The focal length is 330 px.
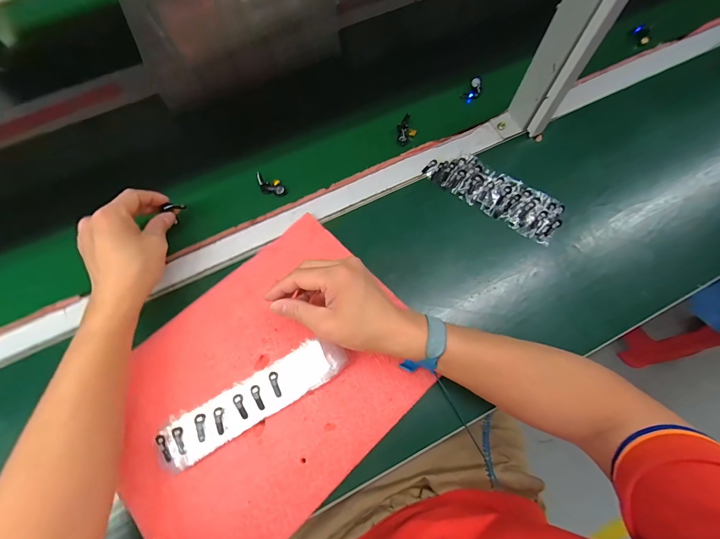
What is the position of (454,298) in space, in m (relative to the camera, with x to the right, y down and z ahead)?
(0.118, 0.036, 0.410)

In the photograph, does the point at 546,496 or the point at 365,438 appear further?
the point at 546,496

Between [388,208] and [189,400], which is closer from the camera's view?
[189,400]

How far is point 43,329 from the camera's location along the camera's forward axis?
0.404 meters

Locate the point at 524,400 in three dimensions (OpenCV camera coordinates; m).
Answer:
(0.158, 0.126, 0.316)

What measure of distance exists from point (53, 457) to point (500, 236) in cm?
50.7

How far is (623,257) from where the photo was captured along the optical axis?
42.1cm

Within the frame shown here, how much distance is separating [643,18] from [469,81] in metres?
0.322

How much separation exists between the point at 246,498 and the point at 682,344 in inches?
44.43

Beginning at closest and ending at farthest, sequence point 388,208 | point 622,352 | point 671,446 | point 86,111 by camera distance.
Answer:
point 671,446
point 388,208
point 86,111
point 622,352

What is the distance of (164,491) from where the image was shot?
0.332 m

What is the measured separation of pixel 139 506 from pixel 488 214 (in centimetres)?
51.8

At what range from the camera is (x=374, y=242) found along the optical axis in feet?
1.464

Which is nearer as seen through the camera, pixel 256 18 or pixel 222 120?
pixel 256 18

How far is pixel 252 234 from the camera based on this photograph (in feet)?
1.465

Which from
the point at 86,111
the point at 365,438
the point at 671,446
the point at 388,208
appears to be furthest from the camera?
the point at 86,111

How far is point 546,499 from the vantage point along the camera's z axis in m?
0.490

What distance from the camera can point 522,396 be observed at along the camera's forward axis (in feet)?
1.034

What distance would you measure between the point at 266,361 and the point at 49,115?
52.8 centimetres

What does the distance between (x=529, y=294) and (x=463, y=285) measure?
7.9cm

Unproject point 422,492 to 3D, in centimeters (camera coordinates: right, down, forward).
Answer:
(9.0, 32.2, 47.4)

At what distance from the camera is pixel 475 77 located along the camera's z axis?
0.526 m

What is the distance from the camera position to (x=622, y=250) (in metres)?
0.423
